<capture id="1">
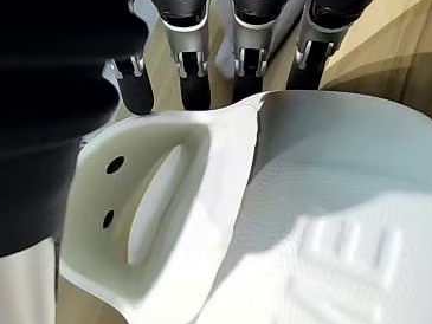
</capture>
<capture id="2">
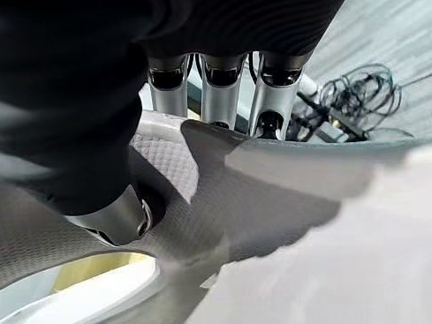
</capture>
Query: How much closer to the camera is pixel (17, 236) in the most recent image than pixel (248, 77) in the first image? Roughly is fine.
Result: 53 mm.
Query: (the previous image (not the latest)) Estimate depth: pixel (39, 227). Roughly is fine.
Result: About 64 mm.
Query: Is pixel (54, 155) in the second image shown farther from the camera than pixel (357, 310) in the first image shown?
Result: No.
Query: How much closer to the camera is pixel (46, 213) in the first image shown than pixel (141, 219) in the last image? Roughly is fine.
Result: 30 mm.
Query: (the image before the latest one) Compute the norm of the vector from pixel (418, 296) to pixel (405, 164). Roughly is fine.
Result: About 32 mm.
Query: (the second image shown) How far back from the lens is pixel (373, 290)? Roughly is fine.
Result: About 72 mm.
